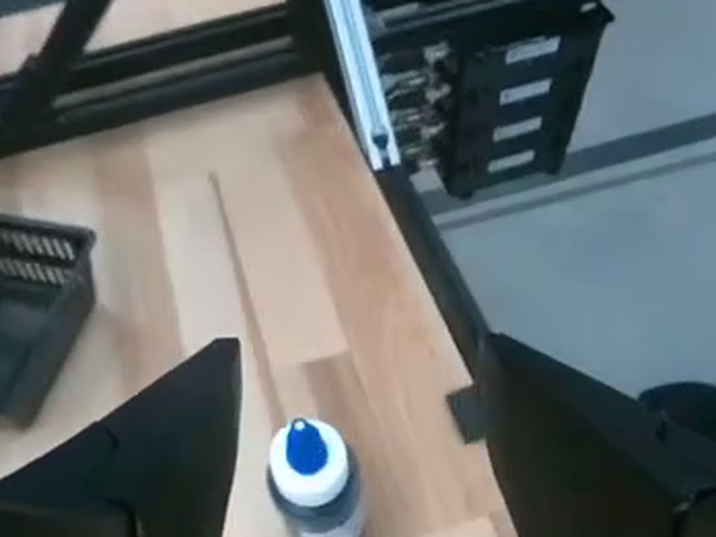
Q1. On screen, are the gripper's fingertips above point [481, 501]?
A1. yes

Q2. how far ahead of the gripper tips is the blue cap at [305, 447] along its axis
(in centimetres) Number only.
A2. 9.4

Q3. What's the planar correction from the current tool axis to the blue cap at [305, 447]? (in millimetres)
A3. left by 11 and down by 87

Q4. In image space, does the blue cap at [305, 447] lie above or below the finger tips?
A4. below

